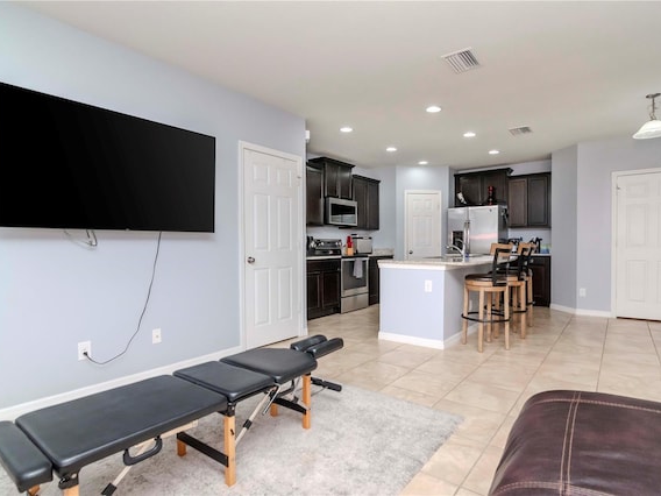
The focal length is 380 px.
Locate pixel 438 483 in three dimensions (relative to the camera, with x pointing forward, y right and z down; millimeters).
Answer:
(1743, 495, 1082)

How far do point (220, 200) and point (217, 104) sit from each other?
35.1 inches

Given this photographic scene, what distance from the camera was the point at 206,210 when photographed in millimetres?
3372

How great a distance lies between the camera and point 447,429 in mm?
2245

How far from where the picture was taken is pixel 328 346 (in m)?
2.49

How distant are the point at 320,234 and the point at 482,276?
10.3 feet

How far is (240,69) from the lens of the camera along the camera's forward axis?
3.25m

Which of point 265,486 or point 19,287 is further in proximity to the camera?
point 19,287

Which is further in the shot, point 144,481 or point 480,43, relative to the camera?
point 480,43

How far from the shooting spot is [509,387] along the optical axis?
287 cm

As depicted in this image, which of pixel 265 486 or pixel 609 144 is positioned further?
pixel 609 144

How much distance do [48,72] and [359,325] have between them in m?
4.01

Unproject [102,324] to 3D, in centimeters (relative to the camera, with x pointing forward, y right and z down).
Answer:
(277, -163, 55)

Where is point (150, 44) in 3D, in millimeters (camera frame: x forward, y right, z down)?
(2875, -1339, -1514)

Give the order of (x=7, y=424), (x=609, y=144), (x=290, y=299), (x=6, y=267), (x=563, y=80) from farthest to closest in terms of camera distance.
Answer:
(x=609, y=144)
(x=290, y=299)
(x=563, y=80)
(x=6, y=267)
(x=7, y=424)

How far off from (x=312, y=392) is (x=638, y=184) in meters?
5.42

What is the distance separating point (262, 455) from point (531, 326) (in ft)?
13.6

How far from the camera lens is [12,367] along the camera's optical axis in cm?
240

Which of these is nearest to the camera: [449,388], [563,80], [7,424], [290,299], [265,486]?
[7,424]

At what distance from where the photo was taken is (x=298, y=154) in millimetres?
4431

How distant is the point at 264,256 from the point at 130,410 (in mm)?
2569

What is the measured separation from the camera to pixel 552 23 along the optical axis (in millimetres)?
2525

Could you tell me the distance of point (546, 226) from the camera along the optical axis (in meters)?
6.57
